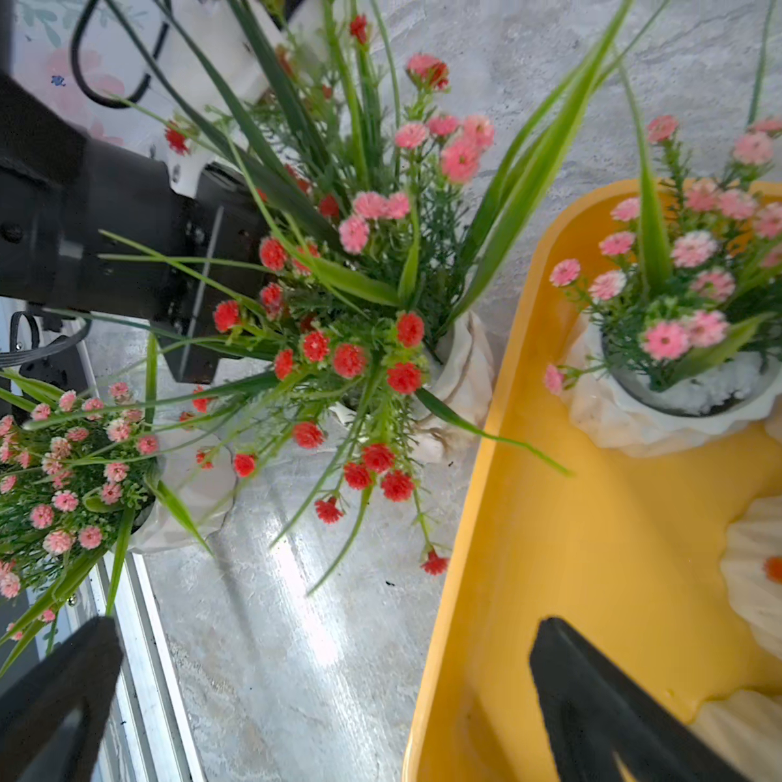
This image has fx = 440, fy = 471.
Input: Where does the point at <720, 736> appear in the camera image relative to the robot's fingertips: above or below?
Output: Below.
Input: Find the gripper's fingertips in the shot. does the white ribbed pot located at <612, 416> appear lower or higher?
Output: Higher.
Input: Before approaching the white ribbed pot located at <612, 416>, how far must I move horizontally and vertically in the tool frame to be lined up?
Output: Right: 5.7 in; down: 1.0 in.
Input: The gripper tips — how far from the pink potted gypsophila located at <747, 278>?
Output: 6.0 in.
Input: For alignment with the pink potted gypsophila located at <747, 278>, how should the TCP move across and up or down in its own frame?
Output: Right: 4.9 in; up: 2.3 in.
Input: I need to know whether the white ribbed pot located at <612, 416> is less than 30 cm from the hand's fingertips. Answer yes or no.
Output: Yes.
